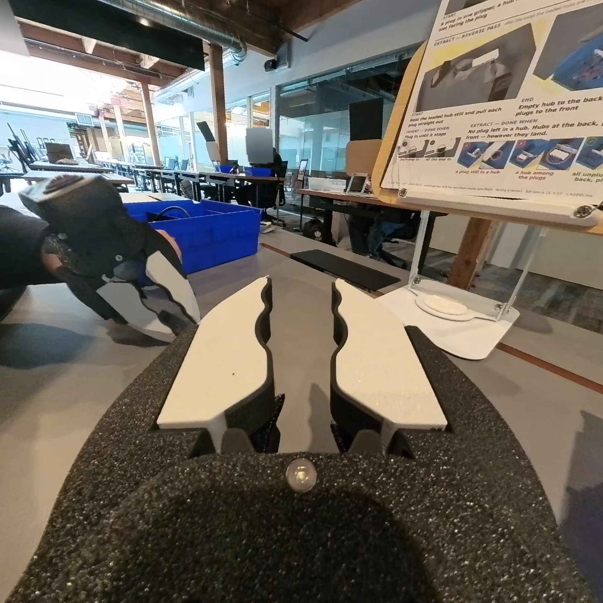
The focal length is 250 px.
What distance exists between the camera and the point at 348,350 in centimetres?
8.2

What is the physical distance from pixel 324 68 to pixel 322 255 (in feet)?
17.258

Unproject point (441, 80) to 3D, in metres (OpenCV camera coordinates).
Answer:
(0.193, -0.305, 0.350)

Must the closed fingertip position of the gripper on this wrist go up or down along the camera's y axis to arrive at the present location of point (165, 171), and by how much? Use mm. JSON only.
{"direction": "up", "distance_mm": 2461}

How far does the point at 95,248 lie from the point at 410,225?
249.2cm

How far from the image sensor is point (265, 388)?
7.0 cm

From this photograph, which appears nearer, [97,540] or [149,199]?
[97,540]

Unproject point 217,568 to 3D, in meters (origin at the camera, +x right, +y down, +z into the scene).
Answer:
(-0.013, 0.040, 0.038)

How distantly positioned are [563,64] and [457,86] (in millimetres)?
104

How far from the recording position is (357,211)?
1.960 metres

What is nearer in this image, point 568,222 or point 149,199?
point 568,222

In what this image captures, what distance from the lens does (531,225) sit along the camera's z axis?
28.8cm

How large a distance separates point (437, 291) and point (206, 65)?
667.6cm

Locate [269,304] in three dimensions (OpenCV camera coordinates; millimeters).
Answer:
(-15, 2, 122)

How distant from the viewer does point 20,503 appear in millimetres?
148

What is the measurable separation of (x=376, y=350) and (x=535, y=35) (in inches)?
17.45

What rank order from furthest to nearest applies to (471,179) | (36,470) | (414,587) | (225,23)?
1. (225,23)
2. (471,179)
3. (36,470)
4. (414,587)

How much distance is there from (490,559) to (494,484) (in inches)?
0.61

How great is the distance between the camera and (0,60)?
4136 millimetres

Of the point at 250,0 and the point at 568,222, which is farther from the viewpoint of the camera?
the point at 250,0

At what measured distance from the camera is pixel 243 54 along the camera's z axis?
443.1cm

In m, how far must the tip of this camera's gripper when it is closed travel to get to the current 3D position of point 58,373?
0.261

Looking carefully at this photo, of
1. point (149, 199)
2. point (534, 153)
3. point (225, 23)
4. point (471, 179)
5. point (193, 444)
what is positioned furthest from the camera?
point (225, 23)

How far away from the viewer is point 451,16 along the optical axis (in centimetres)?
34.2

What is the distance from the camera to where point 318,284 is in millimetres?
472

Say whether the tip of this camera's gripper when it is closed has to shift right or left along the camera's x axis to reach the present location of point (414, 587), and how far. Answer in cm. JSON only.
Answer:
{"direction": "right", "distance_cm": 1.6}

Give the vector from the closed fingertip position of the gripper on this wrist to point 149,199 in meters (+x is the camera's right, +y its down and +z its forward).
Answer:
(-0.789, -0.520, 1.169)
